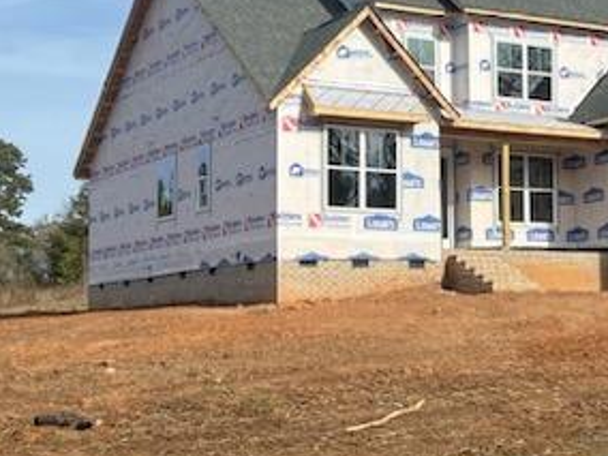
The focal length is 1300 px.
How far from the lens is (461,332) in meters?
20.4

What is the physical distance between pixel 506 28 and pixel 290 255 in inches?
343

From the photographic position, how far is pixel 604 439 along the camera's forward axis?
13.2 m

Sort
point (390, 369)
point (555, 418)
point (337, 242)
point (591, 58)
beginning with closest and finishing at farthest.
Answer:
point (555, 418) < point (390, 369) < point (337, 242) < point (591, 58)

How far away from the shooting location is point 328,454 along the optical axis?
1263 cm

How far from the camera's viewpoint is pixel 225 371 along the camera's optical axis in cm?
1766

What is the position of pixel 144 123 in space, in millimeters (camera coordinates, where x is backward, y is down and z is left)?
(-32086, -2553, 3839)

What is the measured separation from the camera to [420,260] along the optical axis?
2644 centimetres

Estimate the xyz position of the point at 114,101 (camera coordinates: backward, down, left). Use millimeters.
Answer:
(-34067, -3257, 4836)

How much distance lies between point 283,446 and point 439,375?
167 inches

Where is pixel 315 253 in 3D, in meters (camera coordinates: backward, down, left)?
(-25.34, 0.49, -0.24)

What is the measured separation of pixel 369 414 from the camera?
14653 millimetres

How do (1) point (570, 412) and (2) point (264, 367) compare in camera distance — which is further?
(2) point (264, 367)

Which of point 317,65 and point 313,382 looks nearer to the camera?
point 313,382

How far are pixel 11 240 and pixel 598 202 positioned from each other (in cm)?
5459

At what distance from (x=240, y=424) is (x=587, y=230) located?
17.4m

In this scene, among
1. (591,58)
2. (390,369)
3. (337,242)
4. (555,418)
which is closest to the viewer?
(555,418)

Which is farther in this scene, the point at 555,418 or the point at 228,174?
the point at 228,174

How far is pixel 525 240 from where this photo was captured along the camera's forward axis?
99.1 feet

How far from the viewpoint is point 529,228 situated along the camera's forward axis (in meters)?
30.2

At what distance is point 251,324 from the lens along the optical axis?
72.3 feet

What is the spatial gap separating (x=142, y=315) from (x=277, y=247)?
2.80 meters

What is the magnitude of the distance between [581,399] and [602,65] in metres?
17.5
